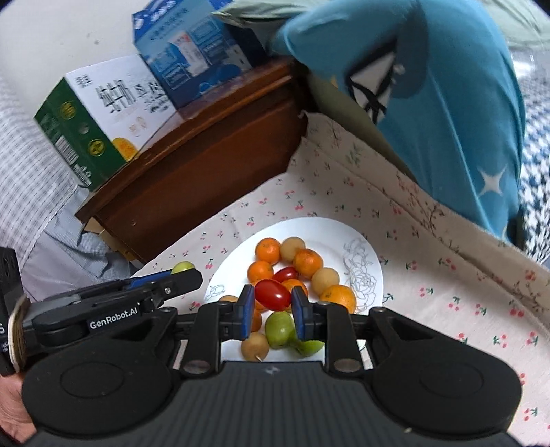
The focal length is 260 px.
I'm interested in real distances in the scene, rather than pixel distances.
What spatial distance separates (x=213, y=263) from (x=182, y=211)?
0.149 meters

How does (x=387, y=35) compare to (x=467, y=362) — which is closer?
(x=467, y=362)

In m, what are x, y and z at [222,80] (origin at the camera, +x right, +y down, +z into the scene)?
(-0.112, -0.341, 0.503)

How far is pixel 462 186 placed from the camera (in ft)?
0.424

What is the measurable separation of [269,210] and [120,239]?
1.070ft

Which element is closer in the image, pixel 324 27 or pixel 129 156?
pixel 324 27

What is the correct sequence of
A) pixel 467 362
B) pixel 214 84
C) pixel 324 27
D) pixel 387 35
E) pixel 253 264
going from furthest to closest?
pixel 214 84, pixel 253 264, pixel 324 27, pixel 387 35, pixel 467 362

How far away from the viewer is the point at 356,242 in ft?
0.837

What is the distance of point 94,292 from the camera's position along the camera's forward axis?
0.188m

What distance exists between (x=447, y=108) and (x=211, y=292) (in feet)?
0.982

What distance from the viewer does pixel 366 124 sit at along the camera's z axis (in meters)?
0.228

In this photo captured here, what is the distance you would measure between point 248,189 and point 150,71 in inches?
16.97

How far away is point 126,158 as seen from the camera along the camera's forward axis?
1.176 feet

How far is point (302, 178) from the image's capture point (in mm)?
392

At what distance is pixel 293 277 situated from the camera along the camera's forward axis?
0.258 metres

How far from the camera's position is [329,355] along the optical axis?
6.3 centimetres

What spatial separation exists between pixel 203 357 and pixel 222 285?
25.3 cm

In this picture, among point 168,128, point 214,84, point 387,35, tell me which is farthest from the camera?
point 214,84

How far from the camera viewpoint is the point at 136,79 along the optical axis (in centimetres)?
44.1

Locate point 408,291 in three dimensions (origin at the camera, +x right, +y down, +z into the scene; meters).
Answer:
(0.124, 0.055, 0.205)

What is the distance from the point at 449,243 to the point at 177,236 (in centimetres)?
46.0

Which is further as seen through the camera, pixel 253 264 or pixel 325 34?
pixel 253 264

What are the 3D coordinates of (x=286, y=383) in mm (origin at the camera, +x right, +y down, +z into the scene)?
(3, 35, 51)
